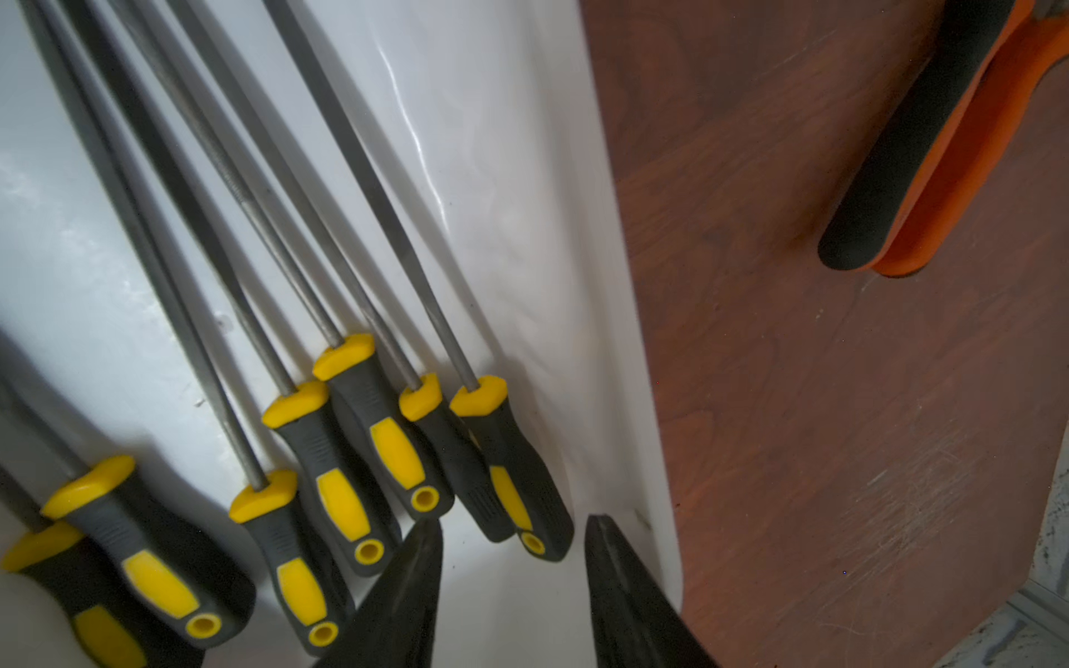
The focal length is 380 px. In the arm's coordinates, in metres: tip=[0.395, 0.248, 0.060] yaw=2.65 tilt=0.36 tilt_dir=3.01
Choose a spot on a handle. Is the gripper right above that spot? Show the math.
Handle: at (525, 488)
Going straight down, the gripper lands at: (497, 480)
Offset right in the picture ≈ 0.008 m
Offset up in the picture ≈ -0.002 m
Picture right, in the arm's axes = (cos(yaw), sin(yaw)) = (cos(2.65), sin(2.65)) = (-0.882, 0.472)
Picture up, in the arm's axes = (-sin(yaw), cos(yaw)) = (-0.472, -0.882)
Move = offset right · picture right + offset up · picture up = 0.008 · (-0.882, 0.472) + (-0.002) · (-0.472, -0.882) = (-0.006, 0.006) m
Target = tip + move = (0.395, 0.248) + (-0.006, 0.006) = (0.389, 0.254) m
Length of the move = √((-0.006)² + 0.006²) = 0.008 m
Lined up (within 0.02 m)? 0.008 < 0.02, so yes
